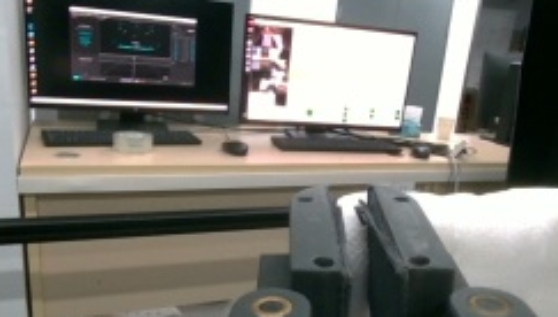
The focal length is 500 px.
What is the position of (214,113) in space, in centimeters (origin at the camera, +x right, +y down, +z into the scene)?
(-21.5, -14.8, 171.4)

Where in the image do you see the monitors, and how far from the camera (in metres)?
[217,53], 1.670 metres

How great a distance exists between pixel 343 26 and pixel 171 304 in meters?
1.058

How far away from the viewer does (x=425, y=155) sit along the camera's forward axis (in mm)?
1651

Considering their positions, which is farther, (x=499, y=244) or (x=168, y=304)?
(x=168, y=304)

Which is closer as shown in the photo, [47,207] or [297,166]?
[47,207]

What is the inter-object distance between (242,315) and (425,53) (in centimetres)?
558.7

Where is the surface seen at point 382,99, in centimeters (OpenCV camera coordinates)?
(37.8, -21.0, 182.6)

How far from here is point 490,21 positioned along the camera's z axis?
5549 mm

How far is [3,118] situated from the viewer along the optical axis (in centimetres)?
109.6

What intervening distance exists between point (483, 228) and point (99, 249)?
1275 mm

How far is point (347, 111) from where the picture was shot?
180.6cm

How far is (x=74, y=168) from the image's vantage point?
1.187 meters

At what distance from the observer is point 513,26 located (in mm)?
5677

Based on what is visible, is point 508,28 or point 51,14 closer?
point 51,14

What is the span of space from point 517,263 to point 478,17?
594.0cm

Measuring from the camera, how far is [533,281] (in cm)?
14.1

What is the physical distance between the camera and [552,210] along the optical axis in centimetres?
14.4
